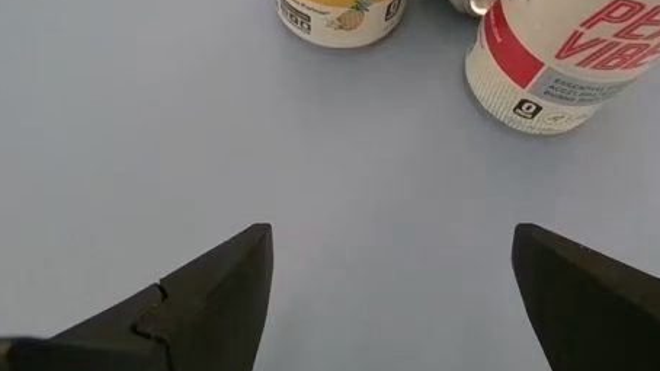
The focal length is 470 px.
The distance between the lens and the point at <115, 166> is 185 mm.
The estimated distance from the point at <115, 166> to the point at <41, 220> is 32 mm.
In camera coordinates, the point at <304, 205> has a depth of 181 mm.
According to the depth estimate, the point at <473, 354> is 166 mm from the camera.
